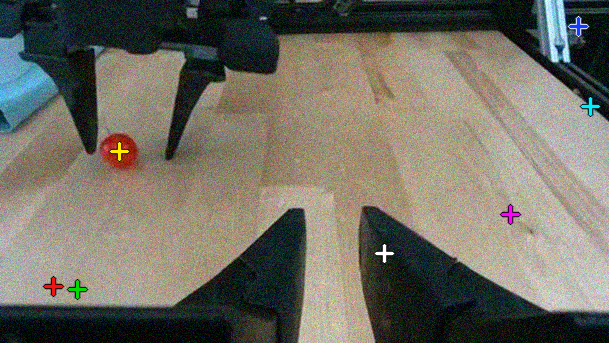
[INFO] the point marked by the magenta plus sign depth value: 9.9 in
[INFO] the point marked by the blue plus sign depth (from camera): 20.5 in
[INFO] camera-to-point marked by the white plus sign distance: 3.2 in
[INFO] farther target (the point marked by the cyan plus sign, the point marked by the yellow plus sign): The point marked by the cyan plus sign
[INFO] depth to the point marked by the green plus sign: 8.2 in
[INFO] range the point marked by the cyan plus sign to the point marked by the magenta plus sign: 7.3 in
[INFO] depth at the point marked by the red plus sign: 8.3 in
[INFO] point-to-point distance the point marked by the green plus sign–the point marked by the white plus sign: 7.4 in
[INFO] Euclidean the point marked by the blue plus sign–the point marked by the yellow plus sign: 21.9 in
